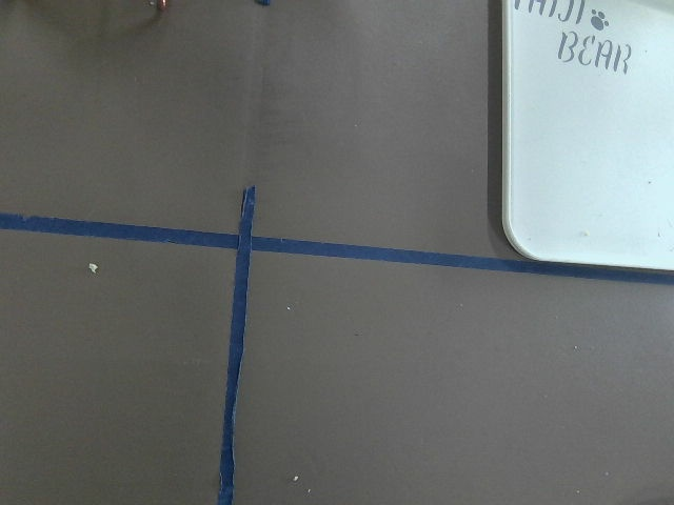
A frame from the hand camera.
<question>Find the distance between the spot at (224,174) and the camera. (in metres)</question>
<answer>About 0.336 metres</answer>
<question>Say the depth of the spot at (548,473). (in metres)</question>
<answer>About 0.389 metres</answer>
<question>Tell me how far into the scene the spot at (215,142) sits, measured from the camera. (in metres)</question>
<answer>About 0.336 metres</answer>
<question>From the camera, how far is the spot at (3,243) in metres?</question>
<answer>About 0.294 metres</answer>
